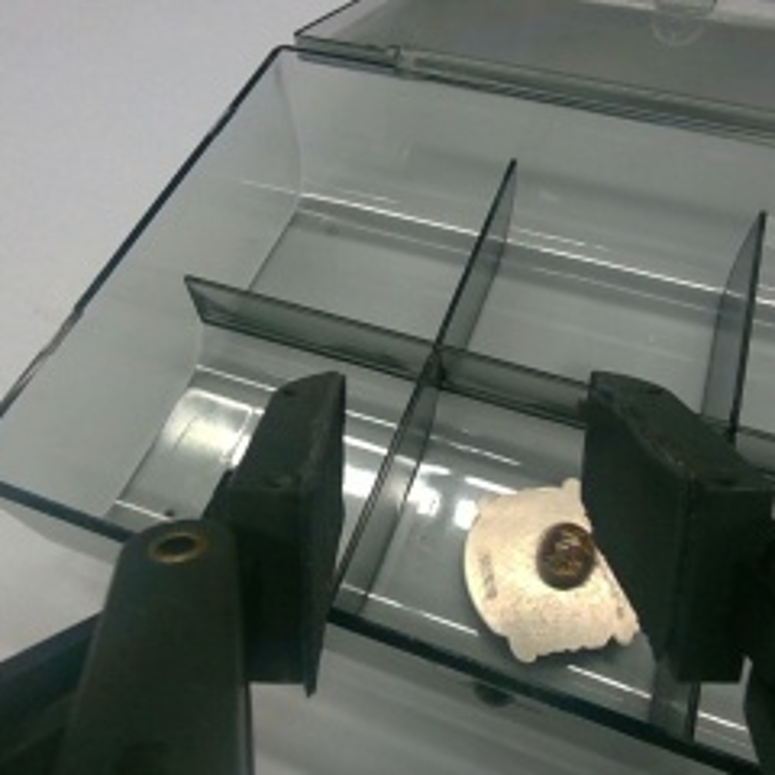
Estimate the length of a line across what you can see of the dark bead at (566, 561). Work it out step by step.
True span: about 1.3 cm
Endpoints: (566, 524), (566, 589)
Span in the image = 589 - 524 = 65 px
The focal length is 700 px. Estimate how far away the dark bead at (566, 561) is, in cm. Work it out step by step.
Depth = focal length * true span / span in the image = 700 * 1.3 / 65 = 14.0 cm
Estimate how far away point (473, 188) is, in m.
0.201
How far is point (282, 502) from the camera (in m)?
0.068
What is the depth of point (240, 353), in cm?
17.3
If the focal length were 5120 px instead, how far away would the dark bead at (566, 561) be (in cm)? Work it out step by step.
Depth = focal length * true span / span in the image = 5120 * 1.3 / 65 = 102.4 cm
